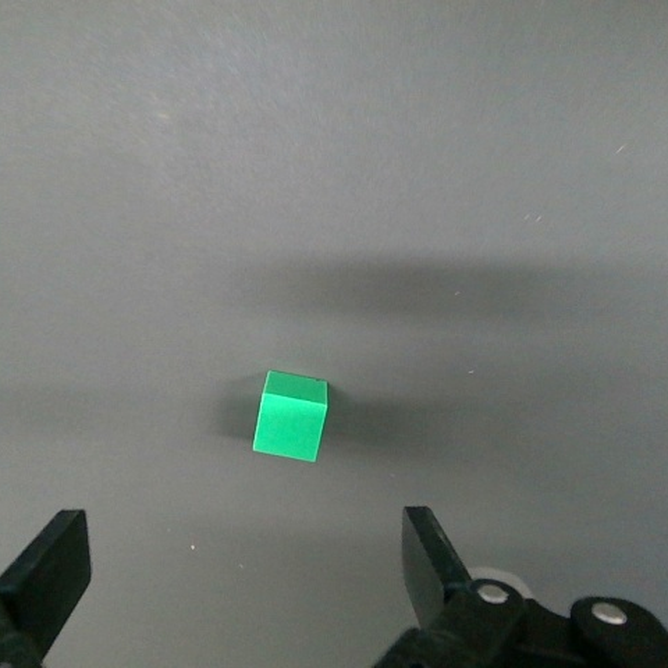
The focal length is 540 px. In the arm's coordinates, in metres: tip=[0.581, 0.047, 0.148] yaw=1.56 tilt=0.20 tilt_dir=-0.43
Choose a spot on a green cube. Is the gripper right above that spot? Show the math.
Green cube: pixel (294, 400)
Where the gripper would land: (280, 397)
Gap right in the image: about 0.007 m
Gap up in the image: about -0.002 m
Image right, in the arm's axes = (cos(yaw), sin(yaw)) = (cos(1.56), sin(1.56)) = (0.011, 1.000)
Image up, in the arm's axes = (-sin(yaw), cos(yaw)) = (-1.000, 0.011)
Move = gap right * image right + gap up * image up = 0.007 * (0.011, 1.000) + (-0.002) * (-1.000, 0.011) = (0.002, 0.007) m
Target = tip + move = (0.581, 0.047) + (0.002, 0.007) = (0.583, 0.054) m
Distance to move = sqrt(0.002^2 + 0.007^2) = 0.007 m
Lined up (within 0.02 m)? 0.007 < 0.02, so yes
